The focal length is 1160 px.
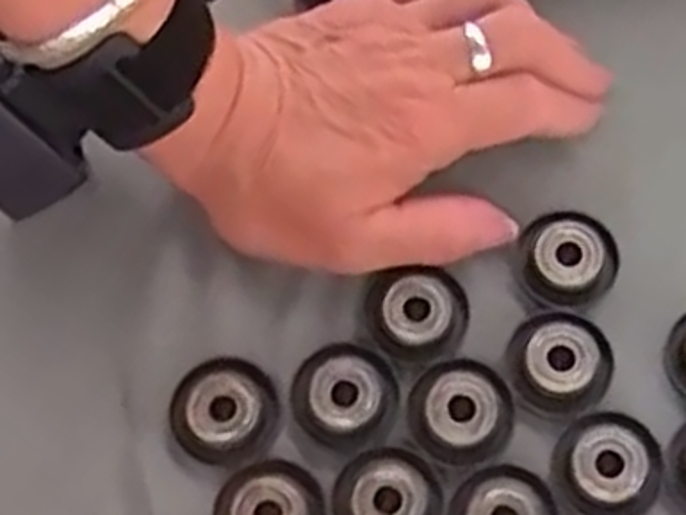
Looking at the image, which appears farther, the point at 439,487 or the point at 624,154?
the point at 624,154

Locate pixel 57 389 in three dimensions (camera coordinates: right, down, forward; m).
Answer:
(-0.087, 0.040, 0.367)

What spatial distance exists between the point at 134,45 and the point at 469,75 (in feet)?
0.338

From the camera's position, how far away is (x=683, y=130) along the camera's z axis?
15.07 inches

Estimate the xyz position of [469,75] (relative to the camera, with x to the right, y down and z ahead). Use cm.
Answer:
(3.9, -5.7, 35.5)

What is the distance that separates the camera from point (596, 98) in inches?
15.00

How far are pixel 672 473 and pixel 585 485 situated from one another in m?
0.027

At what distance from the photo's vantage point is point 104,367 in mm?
367

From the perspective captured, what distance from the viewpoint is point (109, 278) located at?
1.235ft

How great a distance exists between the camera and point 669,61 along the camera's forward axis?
387mm

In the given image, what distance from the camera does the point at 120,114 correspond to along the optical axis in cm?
33.6

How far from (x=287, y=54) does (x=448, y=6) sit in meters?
0.054

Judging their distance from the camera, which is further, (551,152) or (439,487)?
(551,152)

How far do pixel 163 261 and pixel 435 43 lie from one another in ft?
0.362

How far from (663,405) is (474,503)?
6.5cm

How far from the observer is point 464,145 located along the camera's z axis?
357 mm

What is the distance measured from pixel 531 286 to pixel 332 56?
9.6 cm

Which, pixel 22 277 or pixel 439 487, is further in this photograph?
pixel 22 277

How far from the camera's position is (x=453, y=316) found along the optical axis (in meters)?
0.361

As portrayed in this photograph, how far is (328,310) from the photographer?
363mm

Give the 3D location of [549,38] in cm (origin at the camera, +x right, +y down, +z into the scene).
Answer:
(6.7, -7.1, 36.7)
